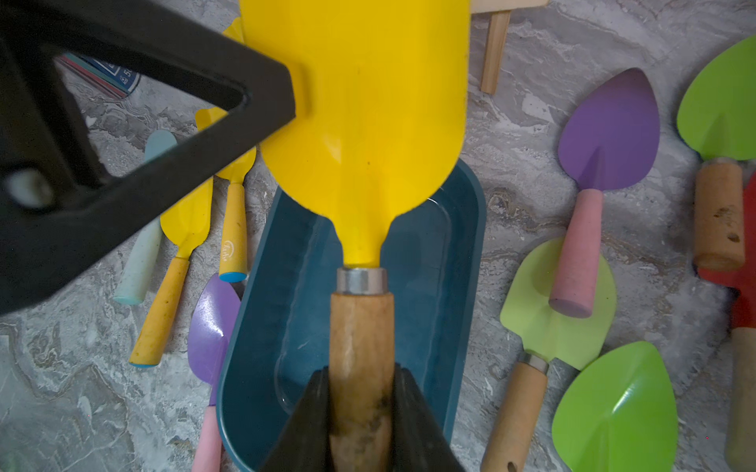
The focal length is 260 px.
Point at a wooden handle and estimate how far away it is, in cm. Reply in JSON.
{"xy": [360, 362], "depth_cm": 7.7}
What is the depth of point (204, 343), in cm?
26.8
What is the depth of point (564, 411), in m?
0.200
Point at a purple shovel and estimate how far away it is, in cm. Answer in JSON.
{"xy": [610, 135], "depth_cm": 23.8}
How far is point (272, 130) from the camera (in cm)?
8.5
